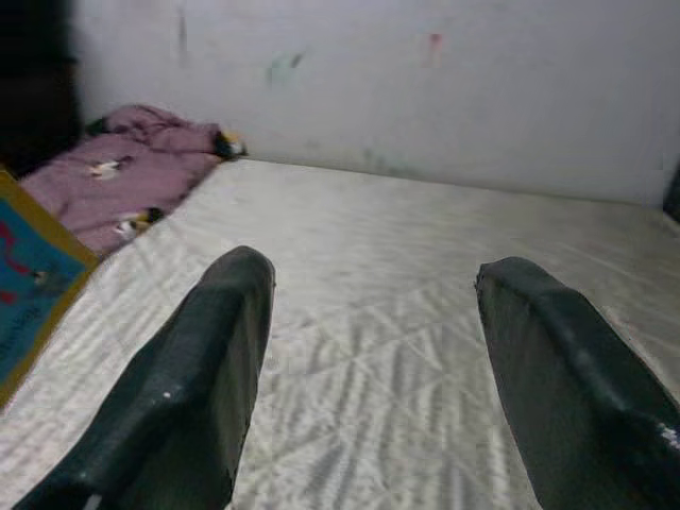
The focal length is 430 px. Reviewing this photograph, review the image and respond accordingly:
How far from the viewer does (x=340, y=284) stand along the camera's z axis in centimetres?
81.3

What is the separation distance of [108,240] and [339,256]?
1.543 ft

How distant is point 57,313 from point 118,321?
19.21 inches

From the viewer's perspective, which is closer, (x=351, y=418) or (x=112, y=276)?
(x=351, y=418)

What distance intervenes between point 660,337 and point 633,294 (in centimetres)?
12.1

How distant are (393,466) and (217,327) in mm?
507

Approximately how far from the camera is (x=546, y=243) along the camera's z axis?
99.4 centimetres

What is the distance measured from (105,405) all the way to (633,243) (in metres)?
1.20

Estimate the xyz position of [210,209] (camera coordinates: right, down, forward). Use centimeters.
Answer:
(-31.6, -9.9, 105.0)

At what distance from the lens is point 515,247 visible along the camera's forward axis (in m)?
0.97

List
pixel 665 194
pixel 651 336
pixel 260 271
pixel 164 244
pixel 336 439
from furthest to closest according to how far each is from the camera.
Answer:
pixel 665 194 > pixel 164 244 > pixel 651 336 > pixel 336 439 > pixel 260 271

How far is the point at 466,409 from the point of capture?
58.2 centimetres

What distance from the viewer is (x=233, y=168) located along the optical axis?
1.29 meters

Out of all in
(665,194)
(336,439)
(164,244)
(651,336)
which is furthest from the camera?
(665,194)

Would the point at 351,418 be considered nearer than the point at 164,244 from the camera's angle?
Yes

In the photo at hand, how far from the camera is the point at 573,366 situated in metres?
0.06

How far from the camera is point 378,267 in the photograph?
2.856 feet

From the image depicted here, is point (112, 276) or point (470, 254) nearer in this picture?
point (112, 276)

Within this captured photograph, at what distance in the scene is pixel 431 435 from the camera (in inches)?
21.40

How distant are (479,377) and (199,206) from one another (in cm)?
76.1

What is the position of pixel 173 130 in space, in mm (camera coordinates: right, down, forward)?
(-511, -369, 1316)

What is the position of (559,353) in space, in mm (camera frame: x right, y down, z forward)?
(34, 16, 66)

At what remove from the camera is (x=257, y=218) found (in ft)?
3.36
